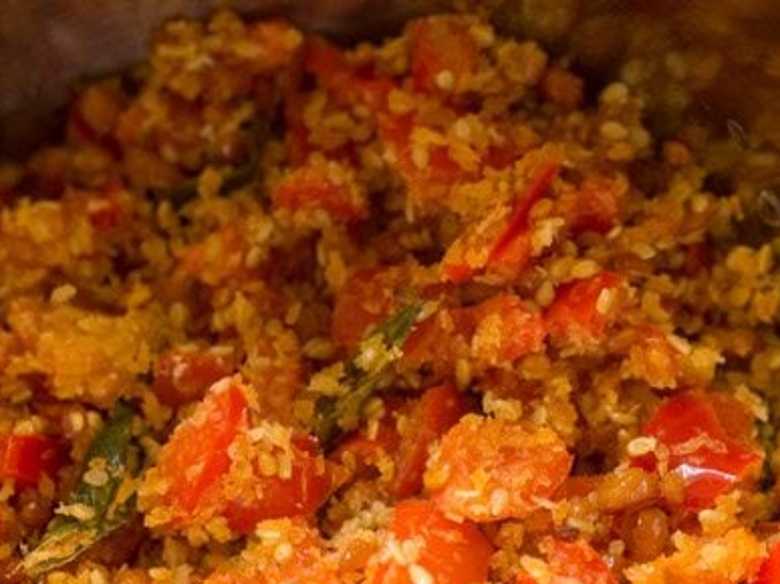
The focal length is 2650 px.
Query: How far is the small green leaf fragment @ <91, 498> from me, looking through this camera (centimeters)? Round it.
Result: 25 centimeters.
